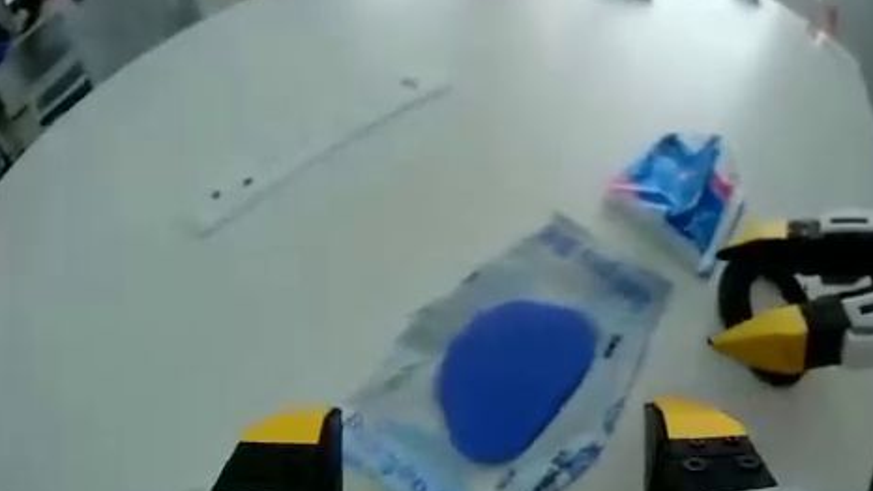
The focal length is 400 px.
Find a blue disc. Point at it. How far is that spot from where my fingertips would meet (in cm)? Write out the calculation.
Where the fingertips would meet: at (473, 395), depth ≈ 12.4 cm
Blue disc: at (516, 362), depth ≈ 22.7 cm
Forward = object depth - fingertip depth = 22.7 - 12.4 = 10.3 cm
Right of the fingertips ≈ 2.3 cm
Down from the fingertips ≈ 2.1 cm
Straight-line distance = sqrt(forward^2 + right^2 + down^2) = sqrt(10.3^2 + 2.3^2 + 2.1^2) = 10.8 cm
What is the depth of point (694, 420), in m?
0.090
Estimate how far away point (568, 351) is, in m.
0.233
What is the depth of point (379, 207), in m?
0.302
